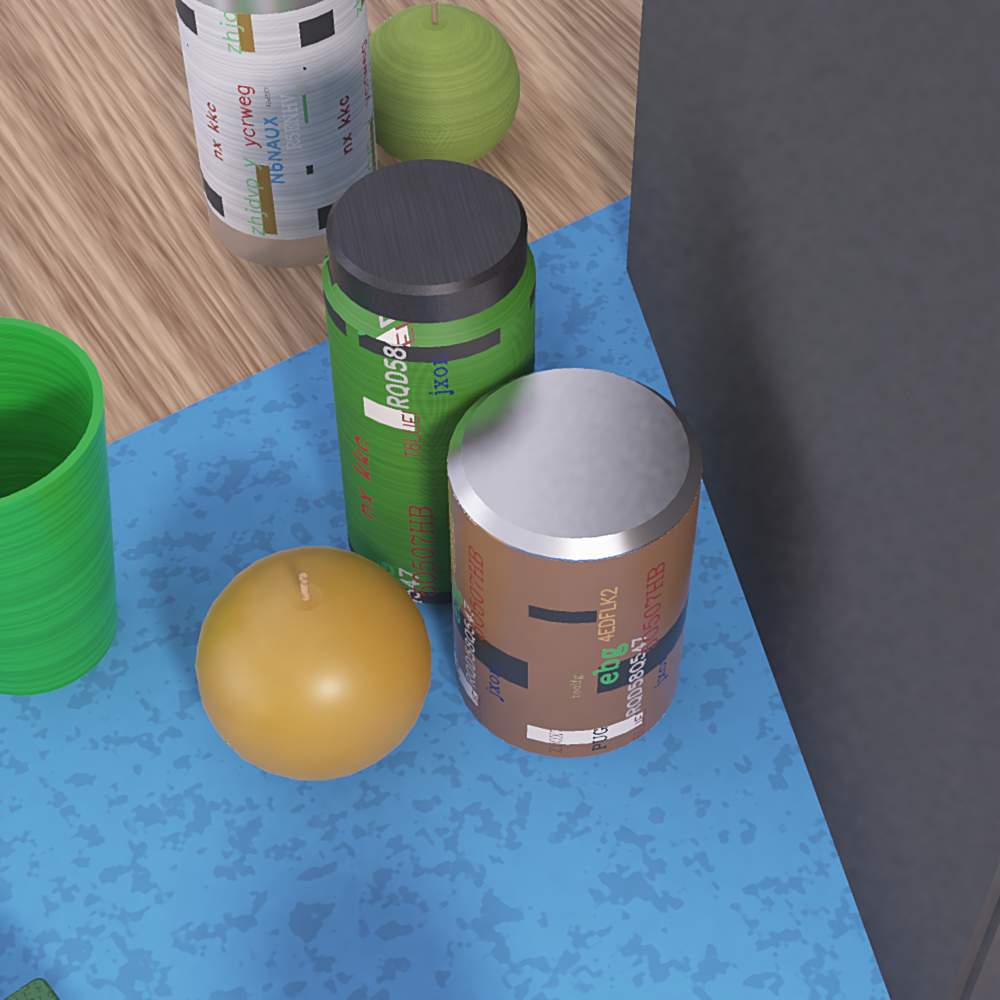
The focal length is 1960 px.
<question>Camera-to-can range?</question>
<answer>0.545 m from the camera.</answer>
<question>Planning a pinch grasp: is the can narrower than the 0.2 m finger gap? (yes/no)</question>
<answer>yes</answer>
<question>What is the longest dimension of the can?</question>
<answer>Looks like 0.126 m.</answer>
